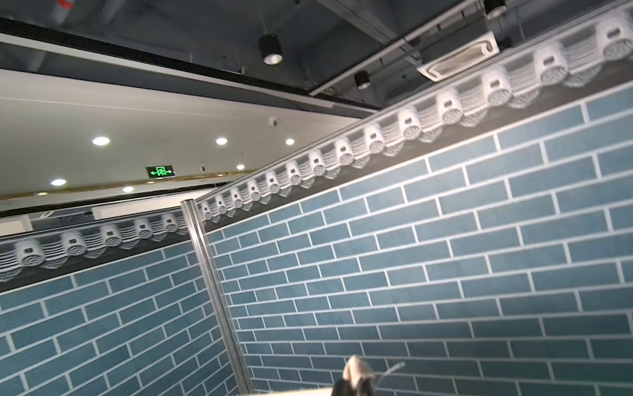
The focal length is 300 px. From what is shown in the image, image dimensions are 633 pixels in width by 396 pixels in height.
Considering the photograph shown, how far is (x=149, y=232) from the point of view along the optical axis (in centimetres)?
95.1

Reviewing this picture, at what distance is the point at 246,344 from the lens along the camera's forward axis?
100.5cm

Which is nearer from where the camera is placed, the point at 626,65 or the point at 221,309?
the point at 626,65

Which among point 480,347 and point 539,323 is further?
point 480,347

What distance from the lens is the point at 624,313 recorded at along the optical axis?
42.1cm

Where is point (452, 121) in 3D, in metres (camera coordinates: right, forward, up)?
(0.234, 0.502, 0.120)

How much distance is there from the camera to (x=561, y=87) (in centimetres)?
43.7

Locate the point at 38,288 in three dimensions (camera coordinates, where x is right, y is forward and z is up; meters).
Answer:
(-0.631, 0.757, -0.196)

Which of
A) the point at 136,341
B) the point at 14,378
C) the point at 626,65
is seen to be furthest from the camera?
the point at 136,341

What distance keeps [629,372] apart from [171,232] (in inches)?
44.98

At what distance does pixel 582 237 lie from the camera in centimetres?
44.3

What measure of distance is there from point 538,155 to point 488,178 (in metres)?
0.082

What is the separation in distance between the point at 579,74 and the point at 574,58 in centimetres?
2.4

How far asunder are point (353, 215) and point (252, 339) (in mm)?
572

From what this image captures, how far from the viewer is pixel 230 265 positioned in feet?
3.223

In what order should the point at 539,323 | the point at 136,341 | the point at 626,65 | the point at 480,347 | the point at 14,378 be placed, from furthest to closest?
1. the point at 136,341
2. the point at 14,378
3. the point at 480,347
4. the point at 539,323
5. the point at 626,65

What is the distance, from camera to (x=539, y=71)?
0.403 m

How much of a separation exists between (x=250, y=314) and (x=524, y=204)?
32.05 inches

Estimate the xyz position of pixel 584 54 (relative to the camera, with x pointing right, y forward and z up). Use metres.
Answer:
(0.363, 0.383, 0.183)

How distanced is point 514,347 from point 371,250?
332 millimetres

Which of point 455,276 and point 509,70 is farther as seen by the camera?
point 455,276

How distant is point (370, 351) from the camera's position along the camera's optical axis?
72.6 centimetres

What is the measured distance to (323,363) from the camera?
824 millimetres
